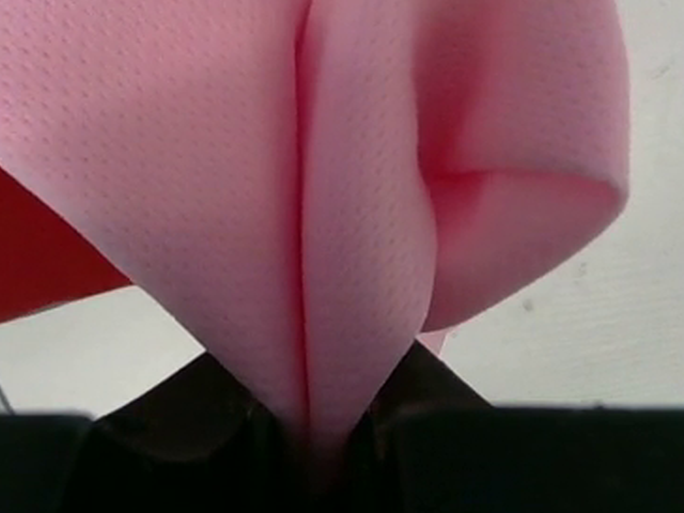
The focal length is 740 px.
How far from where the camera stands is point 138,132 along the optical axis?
10.8 cm

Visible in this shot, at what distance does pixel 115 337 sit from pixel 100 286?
0.121 metres

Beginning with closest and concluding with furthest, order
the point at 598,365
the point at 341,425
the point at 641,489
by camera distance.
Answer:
1. the point at 641,489
2. the point at 341,425
3. the point at 598,365

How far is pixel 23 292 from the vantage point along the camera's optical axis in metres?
0.257

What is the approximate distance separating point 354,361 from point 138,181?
4.1cm

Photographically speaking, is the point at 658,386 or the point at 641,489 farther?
the point at 658,386

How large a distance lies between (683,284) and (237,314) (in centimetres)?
28.1

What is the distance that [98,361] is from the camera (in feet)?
1.255

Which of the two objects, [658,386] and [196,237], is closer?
[196,237]

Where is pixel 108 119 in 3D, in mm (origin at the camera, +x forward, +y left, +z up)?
(107, 34, 20)

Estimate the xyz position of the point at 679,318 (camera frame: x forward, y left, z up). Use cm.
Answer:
(33.5, -15.5, -2.8)

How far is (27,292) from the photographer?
0.257 meters

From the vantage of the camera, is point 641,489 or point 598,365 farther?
point 598,365

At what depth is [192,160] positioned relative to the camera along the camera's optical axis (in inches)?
4.24

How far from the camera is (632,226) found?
1.033 feet

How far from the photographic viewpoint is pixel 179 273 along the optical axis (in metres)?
0.101

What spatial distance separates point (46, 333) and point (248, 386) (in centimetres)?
31.9

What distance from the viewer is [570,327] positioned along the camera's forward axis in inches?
13.53

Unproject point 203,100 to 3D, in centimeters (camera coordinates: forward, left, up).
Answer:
(11.2, 2.1, 2.4)

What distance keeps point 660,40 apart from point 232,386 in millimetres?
251

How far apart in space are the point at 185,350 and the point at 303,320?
0.932 ft

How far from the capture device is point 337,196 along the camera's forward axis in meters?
0.099

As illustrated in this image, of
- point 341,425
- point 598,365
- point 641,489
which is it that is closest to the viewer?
point 641,489
